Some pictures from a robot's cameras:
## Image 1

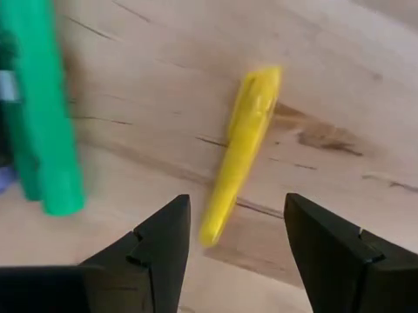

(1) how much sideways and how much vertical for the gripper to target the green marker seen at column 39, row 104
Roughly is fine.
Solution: 8 centimetres to the left / 4 centimetres up
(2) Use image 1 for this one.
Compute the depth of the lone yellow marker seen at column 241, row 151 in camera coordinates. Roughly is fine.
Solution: 13 centimetres
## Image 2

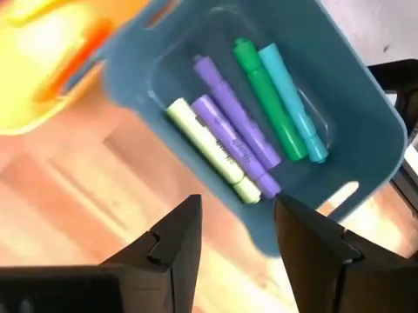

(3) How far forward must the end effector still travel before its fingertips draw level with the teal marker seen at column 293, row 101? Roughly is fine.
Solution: 16 centimetres
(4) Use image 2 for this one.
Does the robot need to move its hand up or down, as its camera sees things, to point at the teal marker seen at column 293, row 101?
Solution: up
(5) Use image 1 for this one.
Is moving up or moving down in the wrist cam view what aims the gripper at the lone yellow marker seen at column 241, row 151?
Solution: up
